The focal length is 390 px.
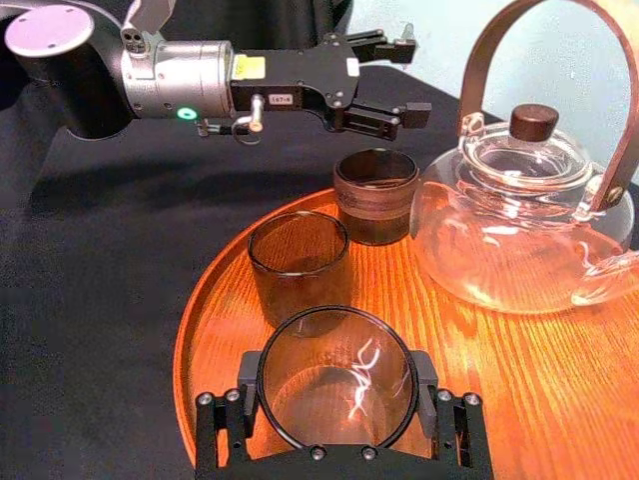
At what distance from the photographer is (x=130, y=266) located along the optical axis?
0.348 meters

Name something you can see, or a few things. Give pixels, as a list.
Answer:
- glass (336, 384)

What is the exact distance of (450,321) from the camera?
27.0cm

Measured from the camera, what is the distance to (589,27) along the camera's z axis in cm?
39.8

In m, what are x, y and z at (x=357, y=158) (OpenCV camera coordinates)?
(0.032, -0.079, 0.354)

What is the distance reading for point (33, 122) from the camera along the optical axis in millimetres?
700

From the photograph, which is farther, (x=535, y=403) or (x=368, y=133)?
(x=368, y=133)

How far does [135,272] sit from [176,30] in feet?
2.196

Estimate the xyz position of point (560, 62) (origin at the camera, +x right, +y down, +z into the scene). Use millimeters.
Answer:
(268, -206, 437)

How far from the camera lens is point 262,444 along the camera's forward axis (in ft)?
0.666

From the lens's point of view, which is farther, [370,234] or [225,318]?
[370,234]

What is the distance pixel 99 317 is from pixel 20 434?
9.0 centimetres

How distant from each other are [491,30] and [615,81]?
23.7 centimetres

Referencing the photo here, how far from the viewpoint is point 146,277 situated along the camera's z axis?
334 mm

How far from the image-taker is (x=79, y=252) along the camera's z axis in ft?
1.214

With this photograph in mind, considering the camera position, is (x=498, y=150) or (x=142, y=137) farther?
(x=142, y=137)

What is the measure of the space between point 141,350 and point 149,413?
0.170 ft

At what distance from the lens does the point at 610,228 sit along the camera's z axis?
0.226m
